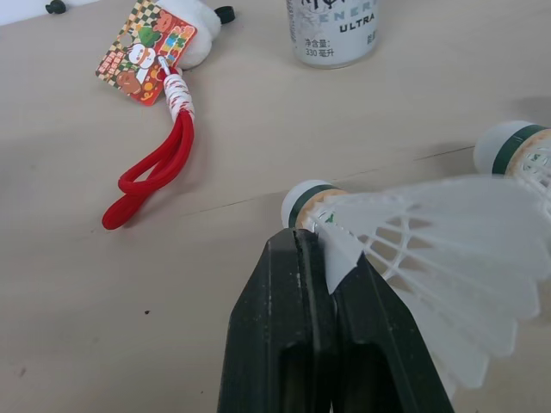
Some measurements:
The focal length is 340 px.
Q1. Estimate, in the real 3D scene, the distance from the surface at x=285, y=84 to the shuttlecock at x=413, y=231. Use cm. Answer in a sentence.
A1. The surface at x=285, y=84 and the shuttlecock at x=413, y=231 sit about 14.4 cm from each other.

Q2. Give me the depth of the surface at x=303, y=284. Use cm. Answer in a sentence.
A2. The surface at x=303, y=284 sits 6.6 cm from the camera.

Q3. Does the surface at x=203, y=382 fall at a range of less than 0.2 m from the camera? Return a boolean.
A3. True

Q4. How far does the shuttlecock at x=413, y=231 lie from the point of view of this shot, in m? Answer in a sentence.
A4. The shuttlecock at x=413, y=231 has a depth from the camera of 0.120 m.

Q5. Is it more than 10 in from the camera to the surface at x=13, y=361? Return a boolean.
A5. False

